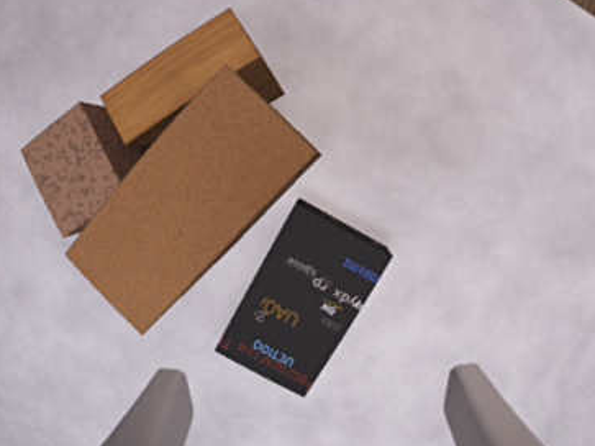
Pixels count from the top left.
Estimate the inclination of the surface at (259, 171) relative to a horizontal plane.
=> About 0°
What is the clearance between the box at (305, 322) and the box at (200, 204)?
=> About 10 mm
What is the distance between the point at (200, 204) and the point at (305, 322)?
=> About 183 mm
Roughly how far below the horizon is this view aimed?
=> About 81°
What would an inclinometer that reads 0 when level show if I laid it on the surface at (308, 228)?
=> About 0°
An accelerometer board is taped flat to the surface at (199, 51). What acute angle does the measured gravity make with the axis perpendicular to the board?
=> About 0°
